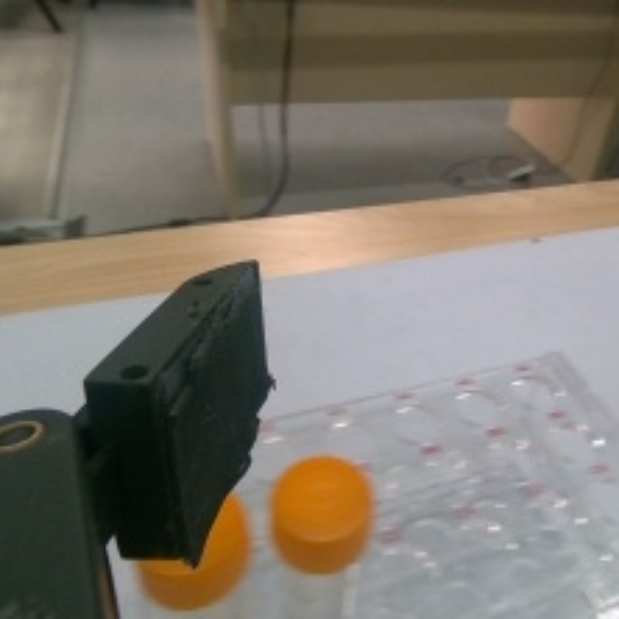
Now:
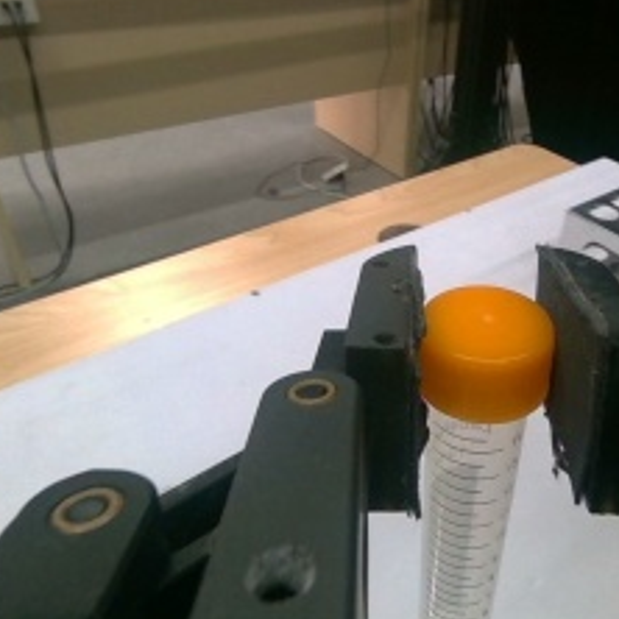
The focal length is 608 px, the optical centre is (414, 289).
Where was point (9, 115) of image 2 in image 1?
[261, 69]
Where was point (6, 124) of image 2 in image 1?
[257, 76]
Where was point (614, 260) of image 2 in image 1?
out of view
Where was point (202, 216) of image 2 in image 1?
[390, 189]
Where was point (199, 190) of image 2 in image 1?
[391, 166]
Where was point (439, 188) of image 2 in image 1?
out of view
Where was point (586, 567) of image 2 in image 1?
out of view
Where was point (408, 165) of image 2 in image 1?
[595, 179]
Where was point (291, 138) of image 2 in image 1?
[481, 133]
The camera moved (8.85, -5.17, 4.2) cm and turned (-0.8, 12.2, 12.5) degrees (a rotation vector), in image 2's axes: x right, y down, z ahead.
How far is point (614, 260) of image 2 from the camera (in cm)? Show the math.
Match in image 1: out of view, so can't triangulate
Estimated depth ≈ 37.3 cm
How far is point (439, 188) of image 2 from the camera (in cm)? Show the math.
Match in image 1: out of view, so can't triangulate
Estimated depth ≈ 58.5 cm
